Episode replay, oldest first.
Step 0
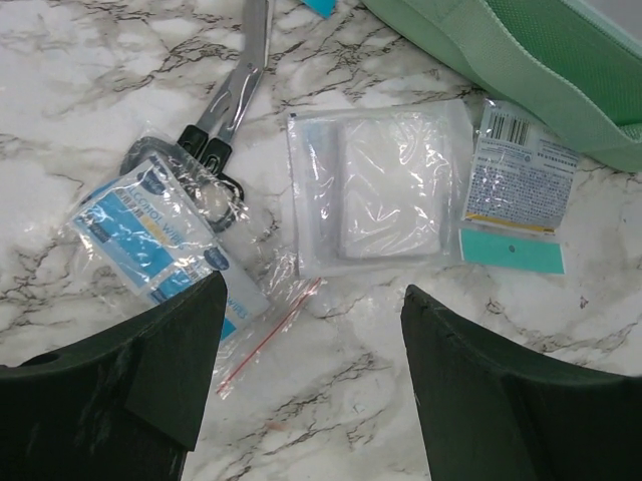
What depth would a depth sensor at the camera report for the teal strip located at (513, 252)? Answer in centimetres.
23.5 centimetres
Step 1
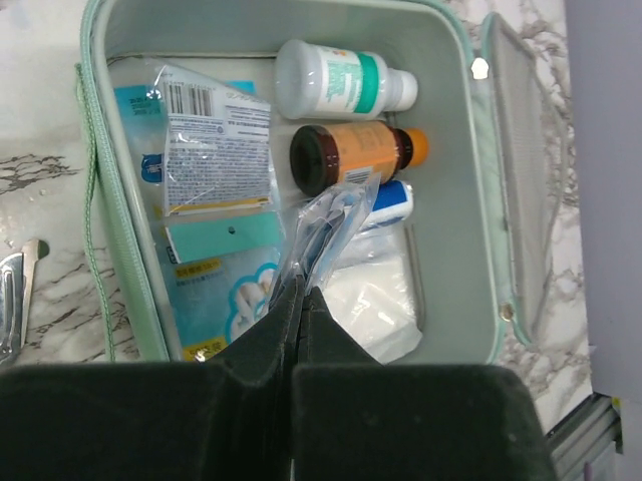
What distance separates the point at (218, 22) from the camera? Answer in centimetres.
19.4 centimetres
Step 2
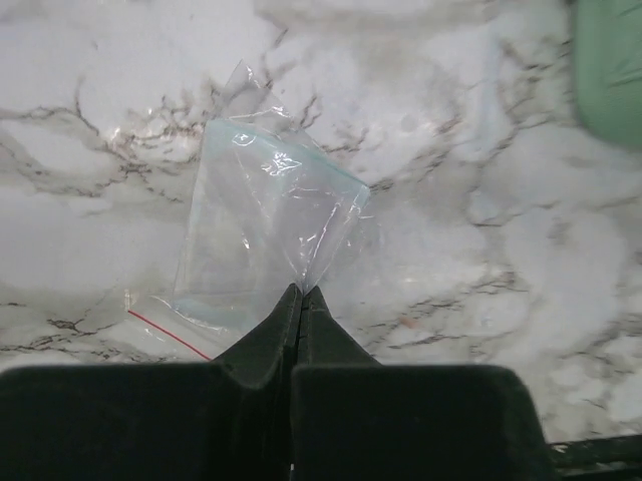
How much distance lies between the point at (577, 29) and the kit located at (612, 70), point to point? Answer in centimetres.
3.6 centimetres
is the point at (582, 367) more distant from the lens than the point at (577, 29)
yep
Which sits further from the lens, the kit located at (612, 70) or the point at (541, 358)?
the point at (541, 358)
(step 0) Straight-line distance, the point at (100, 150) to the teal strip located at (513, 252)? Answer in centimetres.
23.8 centimetres
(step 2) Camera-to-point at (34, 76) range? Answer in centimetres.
18.7 centimetres
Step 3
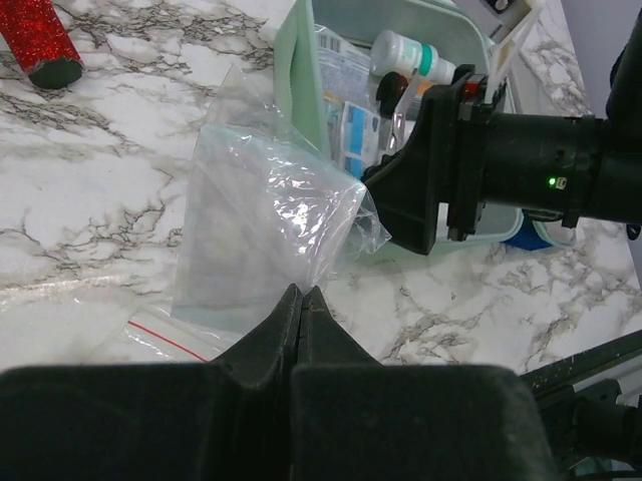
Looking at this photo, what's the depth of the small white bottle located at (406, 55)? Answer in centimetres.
38.9 centimetres
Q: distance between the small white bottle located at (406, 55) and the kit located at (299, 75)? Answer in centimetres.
13.1 centimetres
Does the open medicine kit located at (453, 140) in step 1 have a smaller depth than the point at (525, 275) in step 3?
yep
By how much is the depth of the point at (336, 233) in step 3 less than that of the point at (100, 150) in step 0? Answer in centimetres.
5.9 centimetres
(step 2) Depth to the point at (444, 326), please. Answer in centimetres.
23.5 centimetres
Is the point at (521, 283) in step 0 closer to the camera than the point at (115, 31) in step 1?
nope
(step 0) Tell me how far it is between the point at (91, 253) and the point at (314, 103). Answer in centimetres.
14.5 centimetres
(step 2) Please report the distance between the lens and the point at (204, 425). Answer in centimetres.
3.5 centimetres
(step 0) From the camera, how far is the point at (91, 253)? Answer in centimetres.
20.5 centimetres
